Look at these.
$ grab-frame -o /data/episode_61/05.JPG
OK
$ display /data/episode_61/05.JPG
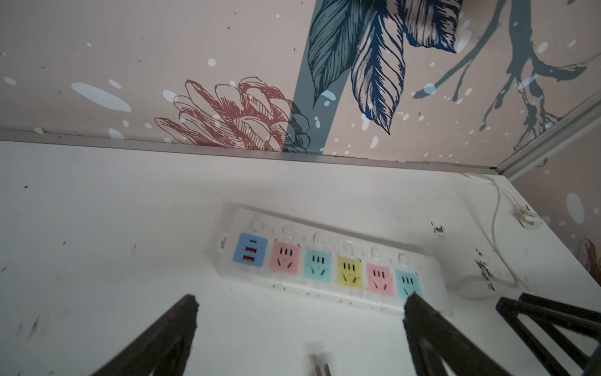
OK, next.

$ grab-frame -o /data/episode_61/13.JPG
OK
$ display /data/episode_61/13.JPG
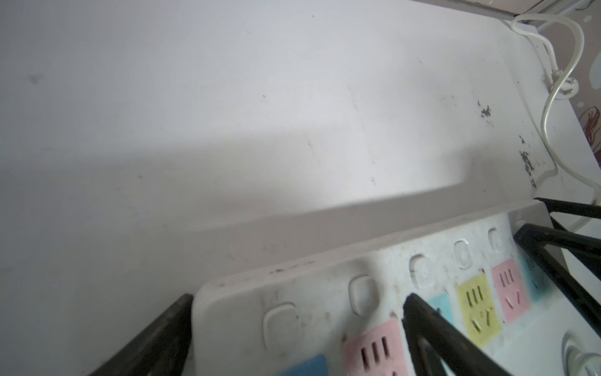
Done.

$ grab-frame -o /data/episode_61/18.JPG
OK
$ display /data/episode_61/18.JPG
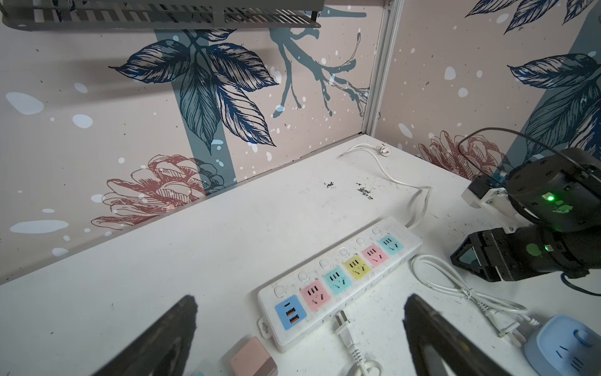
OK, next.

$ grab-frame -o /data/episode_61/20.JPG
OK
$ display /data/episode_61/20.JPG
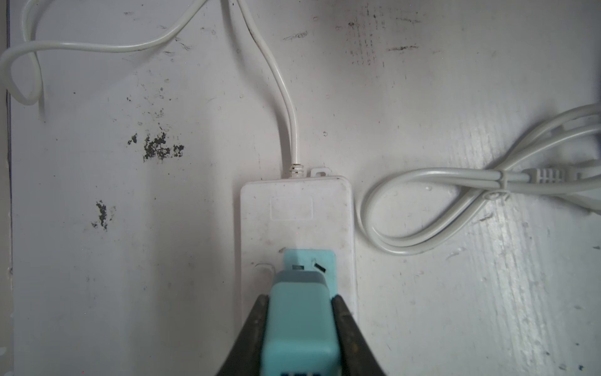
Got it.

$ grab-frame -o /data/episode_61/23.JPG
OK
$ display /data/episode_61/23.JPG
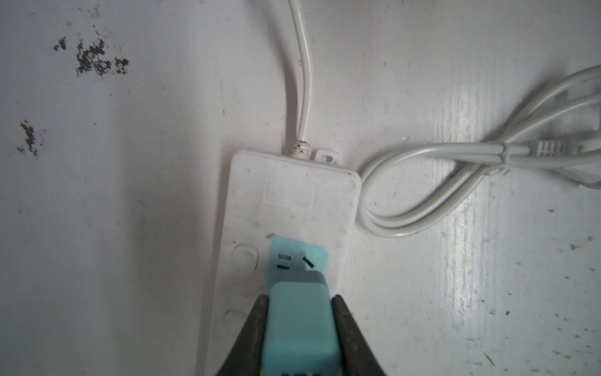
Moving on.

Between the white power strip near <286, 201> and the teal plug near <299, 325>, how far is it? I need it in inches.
2.4 inches
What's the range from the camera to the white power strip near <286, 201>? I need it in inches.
4.8 inches
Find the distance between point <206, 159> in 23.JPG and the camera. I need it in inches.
6.3 inches
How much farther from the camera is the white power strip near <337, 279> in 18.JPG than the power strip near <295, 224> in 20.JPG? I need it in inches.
7.5 inches
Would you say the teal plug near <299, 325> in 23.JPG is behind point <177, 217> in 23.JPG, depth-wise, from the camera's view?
No
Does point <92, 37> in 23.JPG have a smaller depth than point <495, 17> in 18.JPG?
Yes
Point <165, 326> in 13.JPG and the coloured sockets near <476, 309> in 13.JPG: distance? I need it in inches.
6.6 inches
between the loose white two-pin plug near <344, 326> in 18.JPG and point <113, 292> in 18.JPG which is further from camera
Point <113, 292> in 18.JPG
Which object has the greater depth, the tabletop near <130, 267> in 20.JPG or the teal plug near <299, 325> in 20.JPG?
The tabletop
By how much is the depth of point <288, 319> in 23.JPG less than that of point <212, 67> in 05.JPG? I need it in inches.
9.0 inches
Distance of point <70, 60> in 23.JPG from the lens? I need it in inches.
6.6 inches
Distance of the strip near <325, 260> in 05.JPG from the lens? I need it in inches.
10.6 inches
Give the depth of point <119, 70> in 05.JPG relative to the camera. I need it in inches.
11.2 inches
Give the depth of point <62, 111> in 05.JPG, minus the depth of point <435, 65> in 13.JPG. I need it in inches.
3.1 inches
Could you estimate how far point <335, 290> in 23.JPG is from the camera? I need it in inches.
4.7 inches
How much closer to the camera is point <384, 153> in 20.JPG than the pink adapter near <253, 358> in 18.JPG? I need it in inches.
3.8 inches
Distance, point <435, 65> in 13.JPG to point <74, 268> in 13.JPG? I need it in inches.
12.4 inches
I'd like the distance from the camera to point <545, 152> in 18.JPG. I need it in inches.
19.7 inches
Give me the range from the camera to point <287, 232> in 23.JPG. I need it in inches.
4.9 inches
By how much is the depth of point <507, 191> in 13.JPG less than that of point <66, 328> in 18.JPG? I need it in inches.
2.5 inches
